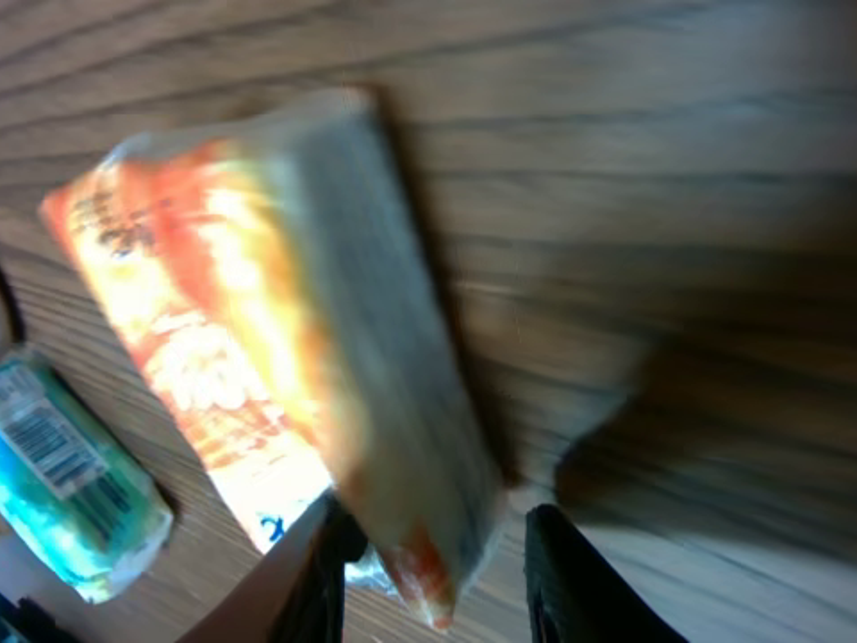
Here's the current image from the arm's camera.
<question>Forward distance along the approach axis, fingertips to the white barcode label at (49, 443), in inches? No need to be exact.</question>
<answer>roughly 3 in</answer>
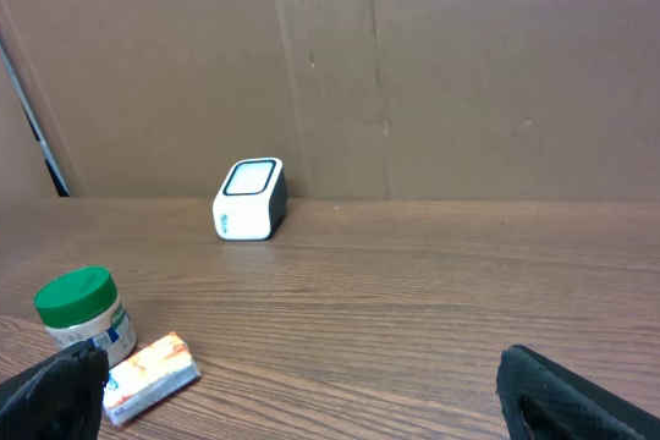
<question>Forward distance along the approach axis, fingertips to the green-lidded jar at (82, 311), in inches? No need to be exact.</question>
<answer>roughly 8 in</answer>
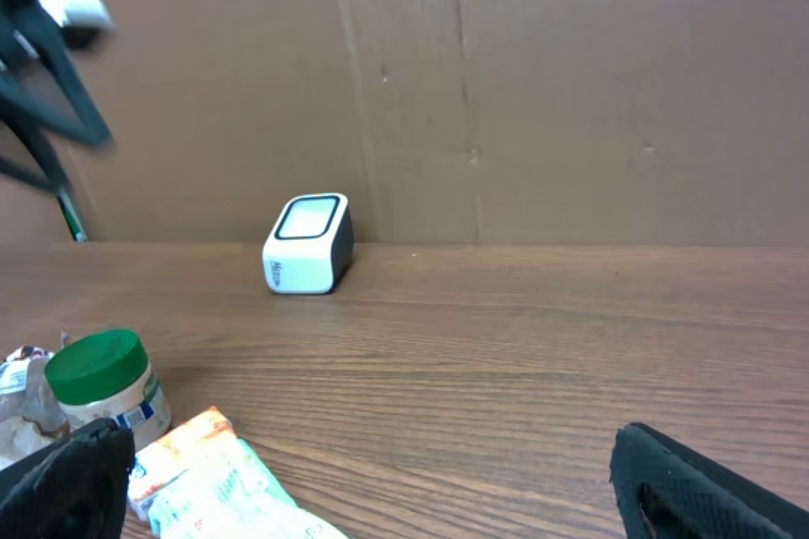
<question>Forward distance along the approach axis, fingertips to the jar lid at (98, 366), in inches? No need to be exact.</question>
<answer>roughly 8 in</answer>
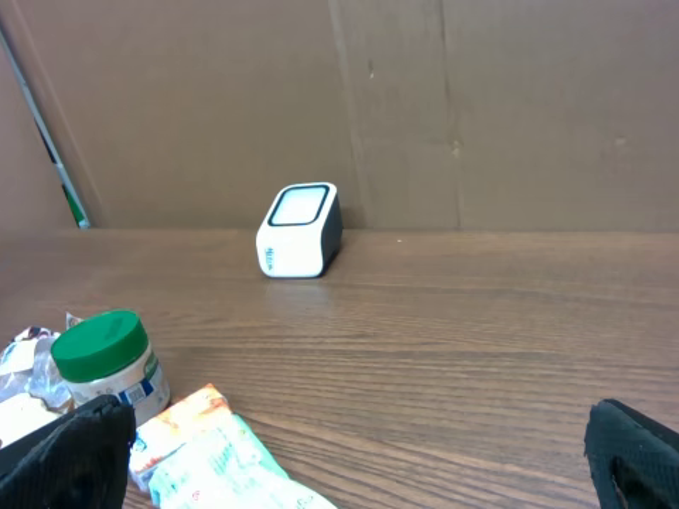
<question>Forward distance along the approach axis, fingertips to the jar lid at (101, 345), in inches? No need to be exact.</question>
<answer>roughly 8 in</answer>
